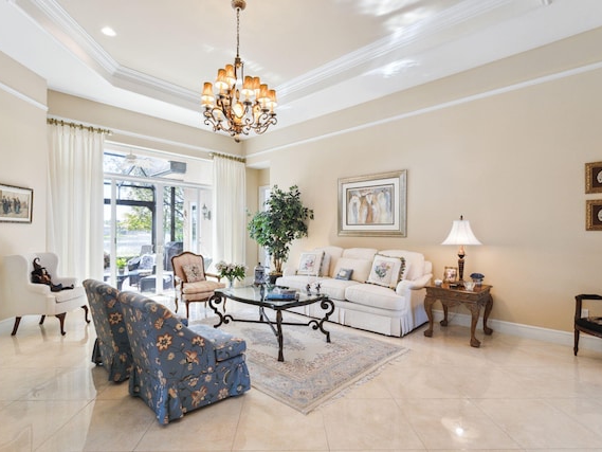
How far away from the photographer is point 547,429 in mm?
2207

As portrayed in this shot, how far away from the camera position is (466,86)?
174 inches

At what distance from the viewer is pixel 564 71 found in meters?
3.73

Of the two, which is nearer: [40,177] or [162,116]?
[40,177]

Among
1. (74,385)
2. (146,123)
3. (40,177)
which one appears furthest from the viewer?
(146,123)

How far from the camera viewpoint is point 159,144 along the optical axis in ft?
20.3

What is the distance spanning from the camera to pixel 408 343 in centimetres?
384

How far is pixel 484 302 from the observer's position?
3.87m

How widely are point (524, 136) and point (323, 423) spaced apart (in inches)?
160

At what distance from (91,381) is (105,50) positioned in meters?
4.16

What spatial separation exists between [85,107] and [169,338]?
494 centimetres

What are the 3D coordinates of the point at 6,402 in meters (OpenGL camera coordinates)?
(-2.31, -1.39, -2.37)

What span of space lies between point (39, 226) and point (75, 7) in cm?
302

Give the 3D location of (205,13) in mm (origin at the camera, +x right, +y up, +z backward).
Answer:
(-1079, 2400, -3483)

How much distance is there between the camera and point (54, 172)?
4.75 metres

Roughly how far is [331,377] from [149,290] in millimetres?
4722

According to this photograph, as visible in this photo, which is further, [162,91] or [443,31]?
[162,91]

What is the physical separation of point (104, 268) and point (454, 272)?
5631mm

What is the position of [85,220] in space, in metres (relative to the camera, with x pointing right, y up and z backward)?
(-3.59, 0.09, -5.05)

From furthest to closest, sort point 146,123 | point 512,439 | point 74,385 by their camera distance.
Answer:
point 146,123 > point 74,385 > point 512,439

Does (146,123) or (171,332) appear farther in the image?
(146,123)

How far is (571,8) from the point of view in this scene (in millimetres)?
3251

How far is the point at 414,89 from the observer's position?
193 inches
